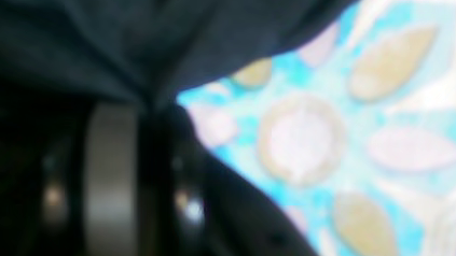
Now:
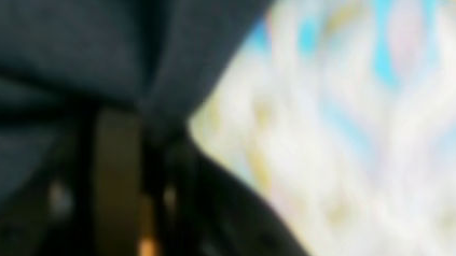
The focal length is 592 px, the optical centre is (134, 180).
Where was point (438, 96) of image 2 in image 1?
out of view
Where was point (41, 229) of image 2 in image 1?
on the gripper
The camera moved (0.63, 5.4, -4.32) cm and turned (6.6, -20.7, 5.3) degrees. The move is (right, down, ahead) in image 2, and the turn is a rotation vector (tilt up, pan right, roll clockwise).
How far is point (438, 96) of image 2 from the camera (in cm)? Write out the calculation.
Match in image 1: out of view, so can't triangulate
Estimated depth ≈ 13.8 cm
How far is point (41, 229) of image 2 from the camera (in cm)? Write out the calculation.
Match in image 1: it moves with the camera, so can't triangulate
Estimated depth ≈ 8.3 cm
